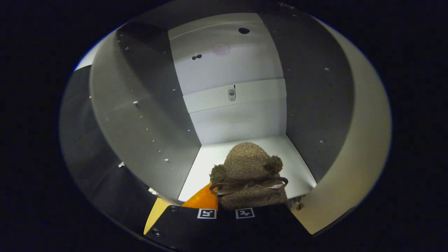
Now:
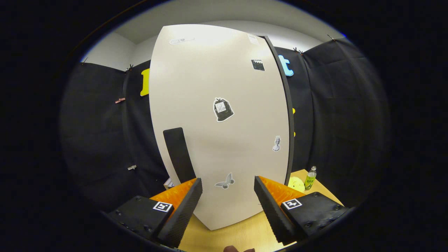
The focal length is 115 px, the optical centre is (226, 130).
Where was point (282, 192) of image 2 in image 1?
moved
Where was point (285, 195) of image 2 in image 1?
moved
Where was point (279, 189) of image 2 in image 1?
moved
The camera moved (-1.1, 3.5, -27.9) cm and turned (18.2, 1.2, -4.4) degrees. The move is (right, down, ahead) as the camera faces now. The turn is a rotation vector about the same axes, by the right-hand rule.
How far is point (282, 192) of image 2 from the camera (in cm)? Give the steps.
Match in image 1: it moved, so can't triangulate
Estimated depth ≈ 9.0 cm
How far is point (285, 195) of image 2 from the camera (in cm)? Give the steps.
Match in image 1: it moved, so can't triangulate
Estimated depth ≈ 8.3 cm
